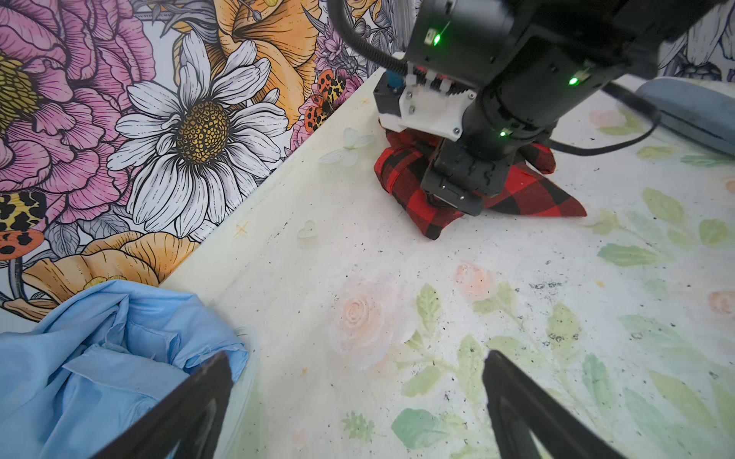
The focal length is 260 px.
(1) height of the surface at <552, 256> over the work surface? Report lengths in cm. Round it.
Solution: 0 centimetres
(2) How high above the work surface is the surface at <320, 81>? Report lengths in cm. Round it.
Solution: 7 centimetres
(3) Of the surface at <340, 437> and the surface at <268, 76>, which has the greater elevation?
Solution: The surface at <268, 76>
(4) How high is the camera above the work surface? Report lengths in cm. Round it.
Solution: 32 centimetres
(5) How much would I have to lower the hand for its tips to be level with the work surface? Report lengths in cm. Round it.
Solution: 22 centimetres
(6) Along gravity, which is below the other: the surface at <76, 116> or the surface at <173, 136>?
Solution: The surface at <173, 136>
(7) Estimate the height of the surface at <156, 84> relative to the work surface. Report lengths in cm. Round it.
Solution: 22 centimetres
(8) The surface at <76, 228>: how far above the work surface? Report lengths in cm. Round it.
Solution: 14 centimetres
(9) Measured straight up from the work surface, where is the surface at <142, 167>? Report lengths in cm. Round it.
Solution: 15 centimetres
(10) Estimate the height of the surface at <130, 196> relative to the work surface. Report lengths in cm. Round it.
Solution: 13 centimetres
